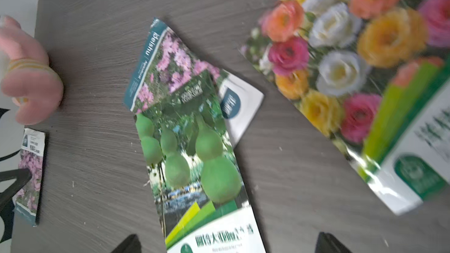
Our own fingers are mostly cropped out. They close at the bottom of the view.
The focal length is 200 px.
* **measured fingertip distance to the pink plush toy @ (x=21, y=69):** 42 cm
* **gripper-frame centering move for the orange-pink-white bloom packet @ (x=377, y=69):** right 10 cm, then up 6 cm
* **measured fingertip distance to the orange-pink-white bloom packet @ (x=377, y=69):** 14 cm
